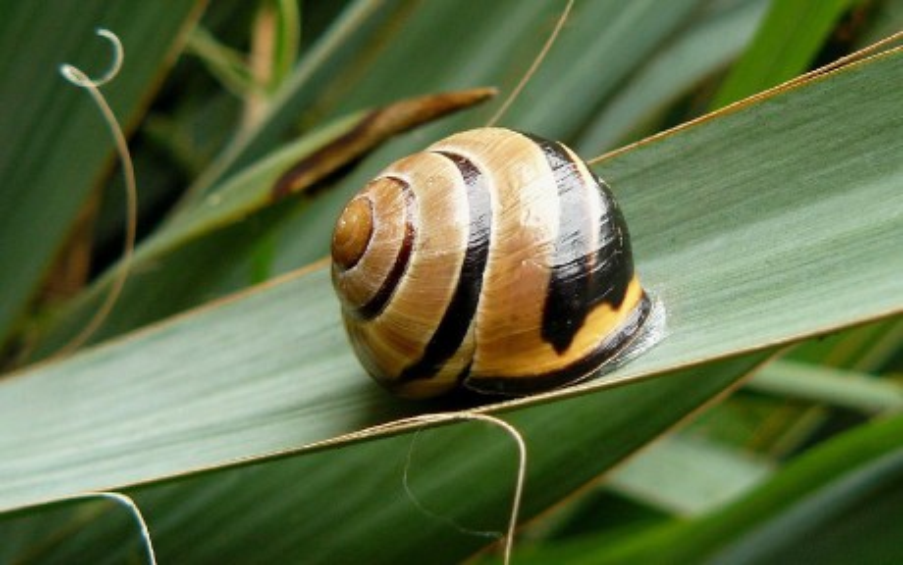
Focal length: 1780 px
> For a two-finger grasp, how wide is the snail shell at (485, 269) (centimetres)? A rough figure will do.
2 centimetres
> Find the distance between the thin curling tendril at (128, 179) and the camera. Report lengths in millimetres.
146 millimetres
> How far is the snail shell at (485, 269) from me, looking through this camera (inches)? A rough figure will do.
5 inches
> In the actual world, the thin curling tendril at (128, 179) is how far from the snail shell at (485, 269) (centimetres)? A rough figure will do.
4 centimetres
